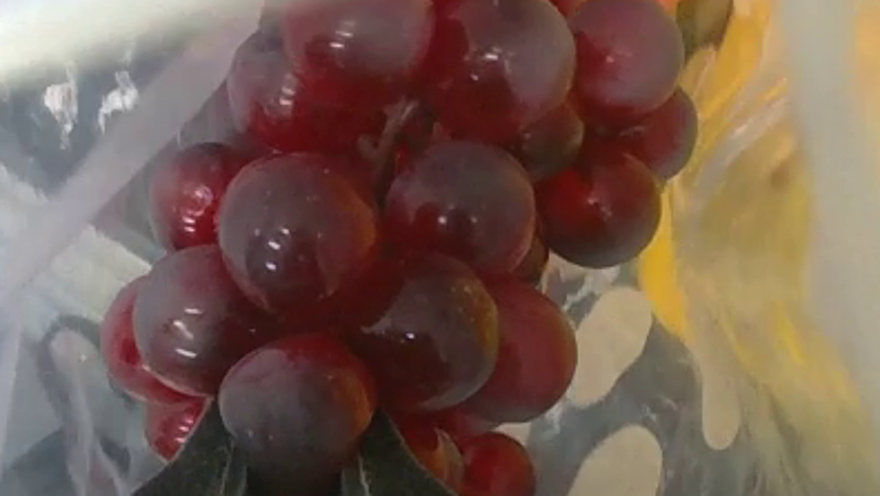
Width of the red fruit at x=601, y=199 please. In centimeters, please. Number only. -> 1.9
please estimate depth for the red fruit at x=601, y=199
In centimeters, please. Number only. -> 14.4
